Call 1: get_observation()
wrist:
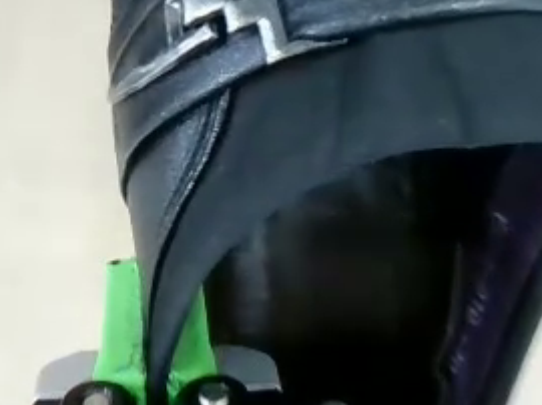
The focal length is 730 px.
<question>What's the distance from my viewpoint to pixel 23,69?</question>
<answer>0.323 metres.</answer>
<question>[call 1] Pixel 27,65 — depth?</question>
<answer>0.321 metres.</answer>
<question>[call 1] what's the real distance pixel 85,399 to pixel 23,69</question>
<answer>0.253 metres.</answer>
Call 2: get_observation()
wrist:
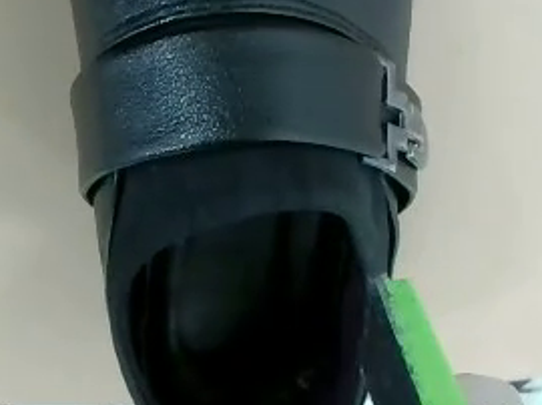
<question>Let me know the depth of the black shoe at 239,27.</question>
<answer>0.132 metres.</answer>
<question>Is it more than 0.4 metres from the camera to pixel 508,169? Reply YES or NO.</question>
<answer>NO.</answer>
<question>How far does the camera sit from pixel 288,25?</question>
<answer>0.135 metres.</answer>
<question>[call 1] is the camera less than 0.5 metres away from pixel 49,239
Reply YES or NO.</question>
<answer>YES.</answer>
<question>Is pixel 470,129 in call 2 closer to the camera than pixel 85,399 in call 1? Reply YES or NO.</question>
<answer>NO.</answer>
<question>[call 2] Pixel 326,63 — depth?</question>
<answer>0.136 metres.</answer>
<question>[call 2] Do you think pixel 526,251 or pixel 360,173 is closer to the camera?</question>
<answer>Pixel 360,173.</answer>
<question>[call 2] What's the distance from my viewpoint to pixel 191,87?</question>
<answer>0.129 metres.</answer>
